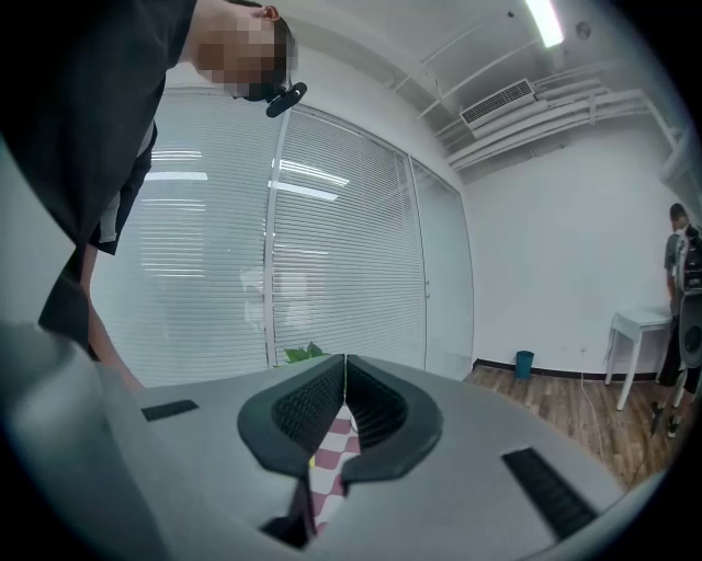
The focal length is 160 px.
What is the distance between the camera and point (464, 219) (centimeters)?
Its depth is about 182.3 centimetres.
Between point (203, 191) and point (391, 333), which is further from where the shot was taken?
Point (391, 333), it's more distant.
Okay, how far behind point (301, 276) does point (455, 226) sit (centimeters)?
Around 88.5 centimetres, I think.
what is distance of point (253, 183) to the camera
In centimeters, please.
Point (253, 183) sits about 66.3 centimetres away.
